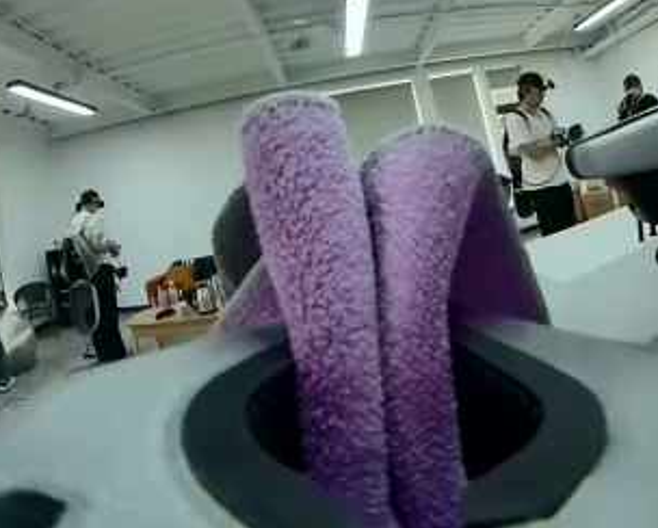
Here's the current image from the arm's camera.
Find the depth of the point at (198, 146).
4.20m
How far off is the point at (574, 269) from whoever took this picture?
1.40m
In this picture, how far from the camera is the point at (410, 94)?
4.12m
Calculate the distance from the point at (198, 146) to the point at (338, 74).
2.19m
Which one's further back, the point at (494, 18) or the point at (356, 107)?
the point at (356, 107)
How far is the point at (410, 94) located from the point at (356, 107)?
0.84m
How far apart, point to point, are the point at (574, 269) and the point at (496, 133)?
3.55m
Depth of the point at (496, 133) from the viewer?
4.11m
